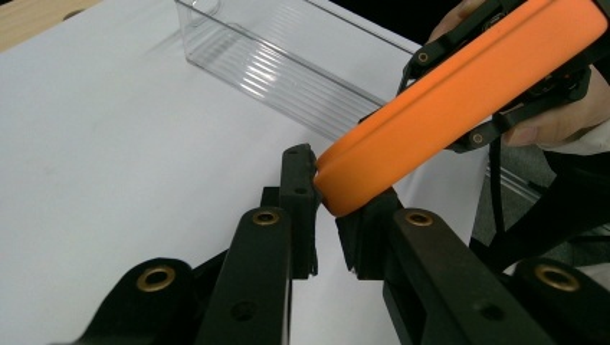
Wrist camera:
Please report the distance between the lens and point (263, 212).
7.7 centimetres
Point (448, 174) to the orange phone case at pixel (462, 94), how far?
29.5 centimetres
Give the depth of the orange phone case at pixel (462, 94) relative to the camera.
7.7 centimetres
Please report the distance between the lens and point (448, 174).
34.5 centimetres
Point (105, 92) and point (226, 283): which is further from the camera?
point (105, 92)
At what distance from the camera does point (219, 235) appear?
26.0 centimetres
